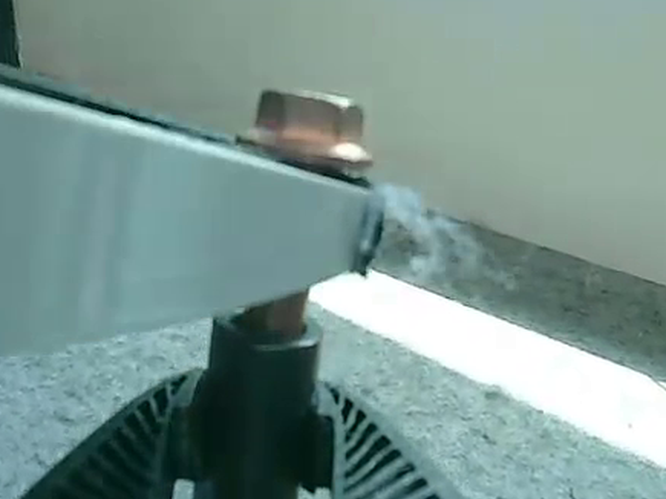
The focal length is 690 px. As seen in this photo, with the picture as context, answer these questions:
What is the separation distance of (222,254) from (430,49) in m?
0.45

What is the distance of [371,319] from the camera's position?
15.46 inches

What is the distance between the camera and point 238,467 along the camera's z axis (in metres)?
0.12

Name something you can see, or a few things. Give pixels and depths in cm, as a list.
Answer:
- sleeve (251, 450): 11.4 cm

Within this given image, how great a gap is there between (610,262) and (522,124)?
10.9 centimetres

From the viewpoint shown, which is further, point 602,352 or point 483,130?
point 483,130

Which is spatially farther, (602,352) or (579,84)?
(579,84)

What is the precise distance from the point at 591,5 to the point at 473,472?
0.29 metres

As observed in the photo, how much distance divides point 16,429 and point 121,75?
459mm

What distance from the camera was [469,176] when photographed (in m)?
0.51

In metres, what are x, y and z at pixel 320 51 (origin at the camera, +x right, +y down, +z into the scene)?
(-0.010, -0.153, 0.538)

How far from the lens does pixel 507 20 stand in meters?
0.45

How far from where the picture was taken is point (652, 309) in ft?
1.41

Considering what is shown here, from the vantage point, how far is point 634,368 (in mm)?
376

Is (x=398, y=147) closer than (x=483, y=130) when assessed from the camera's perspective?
No

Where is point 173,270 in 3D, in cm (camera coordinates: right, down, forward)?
(-1.6, 0.2, 6.8)

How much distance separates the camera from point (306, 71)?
0.55 metres

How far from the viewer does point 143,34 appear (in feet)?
2.08
